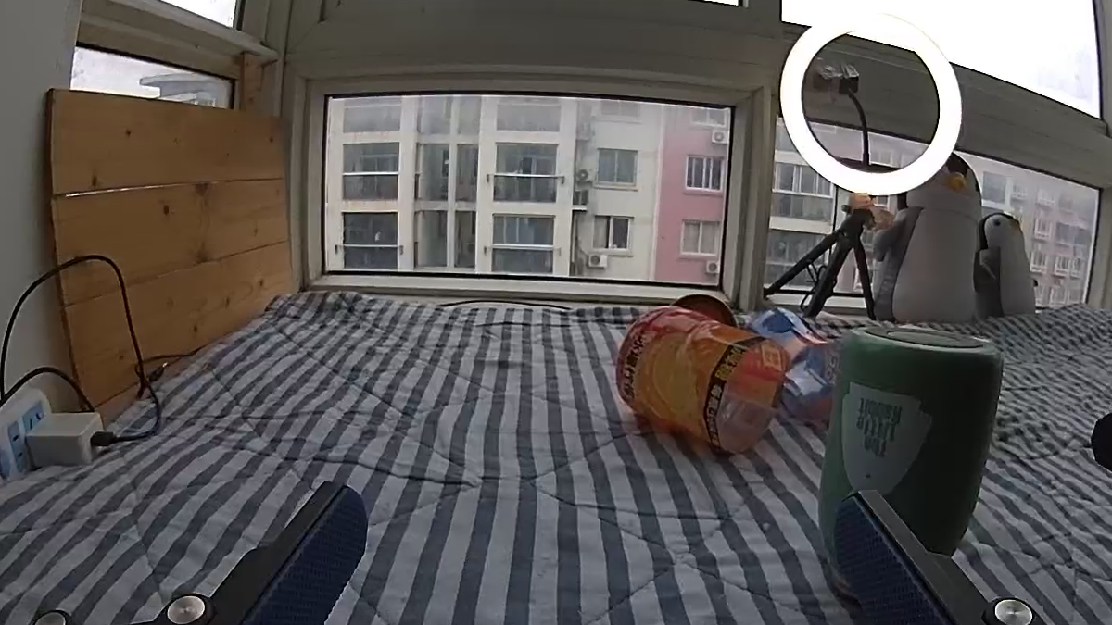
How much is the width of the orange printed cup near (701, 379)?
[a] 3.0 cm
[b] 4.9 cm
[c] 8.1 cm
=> c
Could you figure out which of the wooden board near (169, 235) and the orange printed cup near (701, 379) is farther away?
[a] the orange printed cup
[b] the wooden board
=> b
